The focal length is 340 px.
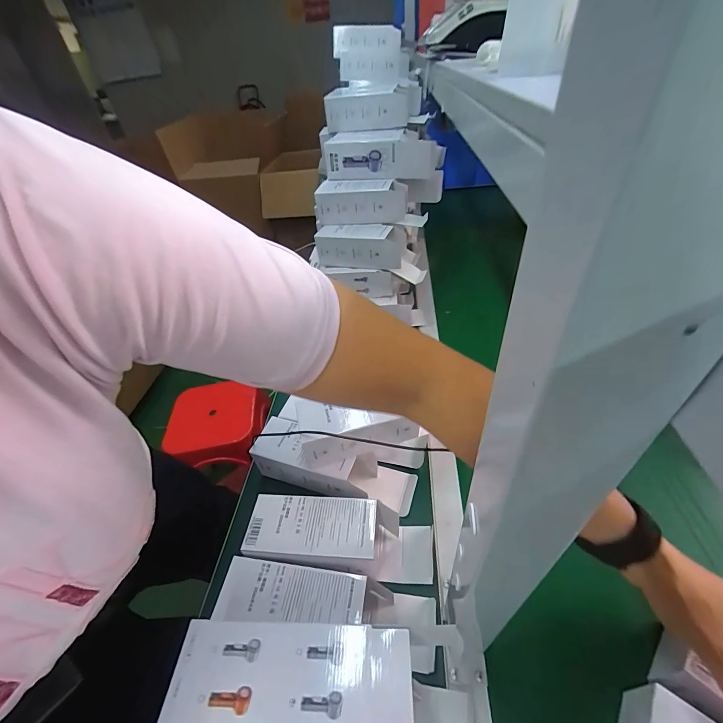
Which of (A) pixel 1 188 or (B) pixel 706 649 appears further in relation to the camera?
(B) pixel 706 649

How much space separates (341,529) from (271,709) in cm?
18.0

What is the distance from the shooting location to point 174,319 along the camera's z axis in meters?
0.17

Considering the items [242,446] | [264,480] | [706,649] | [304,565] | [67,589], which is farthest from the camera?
[242,446]

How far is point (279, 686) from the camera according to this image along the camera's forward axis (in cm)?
26.9

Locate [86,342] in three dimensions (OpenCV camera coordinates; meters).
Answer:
(-0.128, -0.009, 0.160)

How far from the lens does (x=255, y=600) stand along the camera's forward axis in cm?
37.5

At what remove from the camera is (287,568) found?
0.40 m

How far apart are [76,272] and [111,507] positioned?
0.485ft

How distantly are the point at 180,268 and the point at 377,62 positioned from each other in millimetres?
1136

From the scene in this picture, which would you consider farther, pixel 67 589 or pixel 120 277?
pixel 67 589

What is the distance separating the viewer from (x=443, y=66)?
0.70 m

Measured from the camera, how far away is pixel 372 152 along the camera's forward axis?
2.379 feet

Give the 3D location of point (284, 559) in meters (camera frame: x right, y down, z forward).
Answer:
(-0.092, 0.235, 0.408)

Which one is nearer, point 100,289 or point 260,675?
point 100,289

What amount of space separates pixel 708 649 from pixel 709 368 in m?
0.32

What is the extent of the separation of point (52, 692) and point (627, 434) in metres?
0.49

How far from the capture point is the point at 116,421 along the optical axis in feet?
0.70

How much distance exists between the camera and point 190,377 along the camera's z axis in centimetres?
117.7

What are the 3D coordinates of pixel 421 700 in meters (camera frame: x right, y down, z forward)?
(0.062, 0.351, 0.355)

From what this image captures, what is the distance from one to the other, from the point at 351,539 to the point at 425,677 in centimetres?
15.2

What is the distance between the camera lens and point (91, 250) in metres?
0.15

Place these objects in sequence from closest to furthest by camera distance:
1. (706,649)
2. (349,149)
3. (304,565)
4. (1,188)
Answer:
1. (1,188)
2. (706,649)
3. (304,565)
4. (349,149)
